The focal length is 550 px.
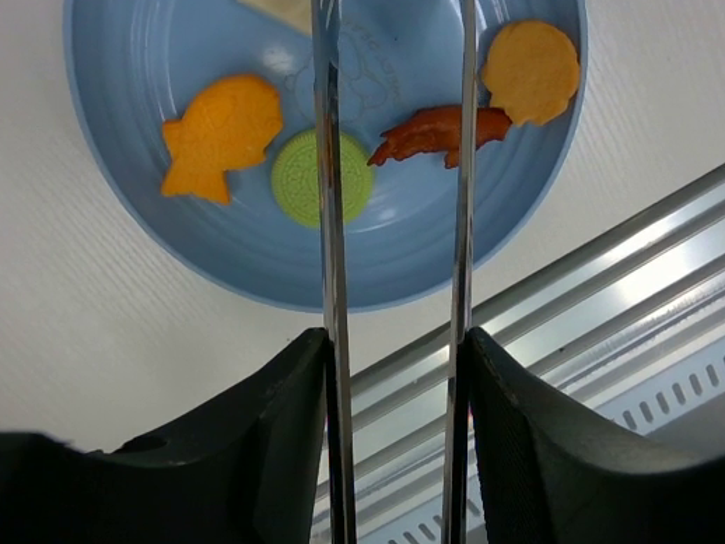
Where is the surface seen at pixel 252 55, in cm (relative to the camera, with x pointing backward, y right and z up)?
(-22.5, -4.5, 8.9)

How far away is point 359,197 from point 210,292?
88 mm

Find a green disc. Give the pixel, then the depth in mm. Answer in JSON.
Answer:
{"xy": [296, 181], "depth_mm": 241}

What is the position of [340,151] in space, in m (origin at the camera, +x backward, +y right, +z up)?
(-0.237, -0.009, 0.052)

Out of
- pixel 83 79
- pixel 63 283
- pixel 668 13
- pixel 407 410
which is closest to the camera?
pixel 83 79

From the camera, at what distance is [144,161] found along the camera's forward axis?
0.231 meters

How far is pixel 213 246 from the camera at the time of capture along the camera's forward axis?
245 millimetres

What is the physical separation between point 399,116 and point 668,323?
19.3 cm

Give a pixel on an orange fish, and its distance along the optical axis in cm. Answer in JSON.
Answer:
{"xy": [219, 134], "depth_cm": 22.2}

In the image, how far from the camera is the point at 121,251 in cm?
26.0

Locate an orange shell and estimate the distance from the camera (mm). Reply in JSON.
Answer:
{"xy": [533, 70], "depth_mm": 220}

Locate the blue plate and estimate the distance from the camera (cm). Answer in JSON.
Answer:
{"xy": [133, 18], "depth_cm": 21.2}

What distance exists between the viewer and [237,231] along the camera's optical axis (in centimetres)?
25.1

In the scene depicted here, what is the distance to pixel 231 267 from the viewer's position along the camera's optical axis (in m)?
0.246

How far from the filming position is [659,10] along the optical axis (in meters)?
0.233

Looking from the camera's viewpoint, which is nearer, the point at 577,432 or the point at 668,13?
the point at 577,432

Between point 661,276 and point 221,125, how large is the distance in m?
0.235

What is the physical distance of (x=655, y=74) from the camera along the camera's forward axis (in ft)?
0.801

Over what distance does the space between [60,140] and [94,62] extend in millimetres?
47

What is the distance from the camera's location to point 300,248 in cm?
25.8

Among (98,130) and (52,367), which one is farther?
(52,367)
